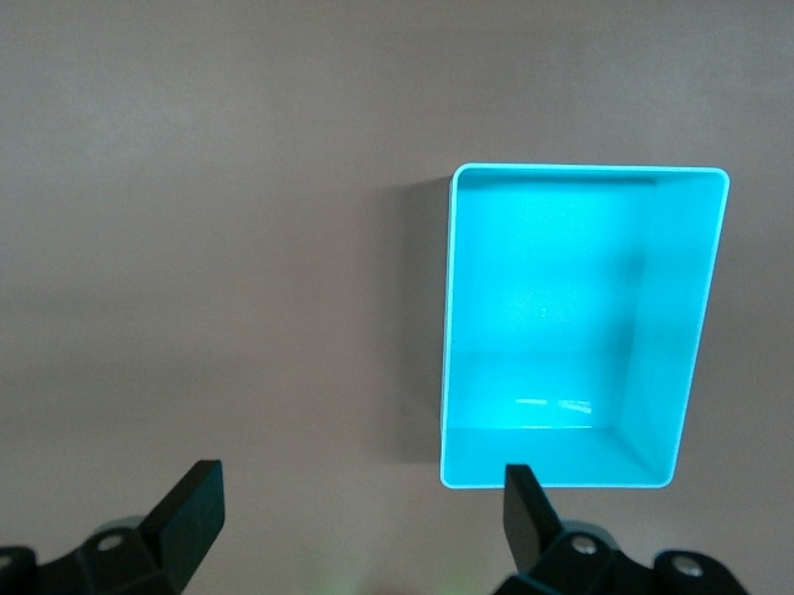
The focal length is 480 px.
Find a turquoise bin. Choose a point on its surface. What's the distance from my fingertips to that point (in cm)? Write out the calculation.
Where the fingertips would meet: at (368, 474), depth ≈ 16.4 cm
Turquoise bin: at (579, 265), depth ≈ 52.8 cm
Forward = object depth - fingertip depth = 52.8 - 16.4 = 36.4 cm
Right of the fingertips ≈ 20.9 cm
Down from the fingertips ≈ -9.7 cm
Straight-line distance = √(forward² + right² + down²) = √(36.4² + 20.9² + (-9.7)²) = 43.1 cm
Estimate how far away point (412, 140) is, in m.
0.491
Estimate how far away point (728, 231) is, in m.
0.518
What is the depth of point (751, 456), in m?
0.595
